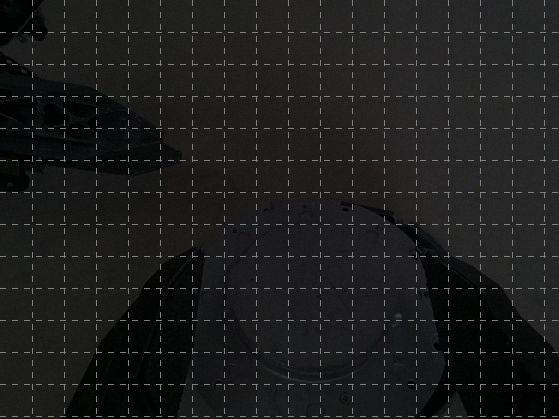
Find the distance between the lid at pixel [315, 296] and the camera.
10.7 cm

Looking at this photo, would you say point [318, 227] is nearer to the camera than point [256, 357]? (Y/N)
N

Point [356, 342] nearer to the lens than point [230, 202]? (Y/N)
Y

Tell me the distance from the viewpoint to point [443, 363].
9.4 cm

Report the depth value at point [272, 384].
9.5 cm

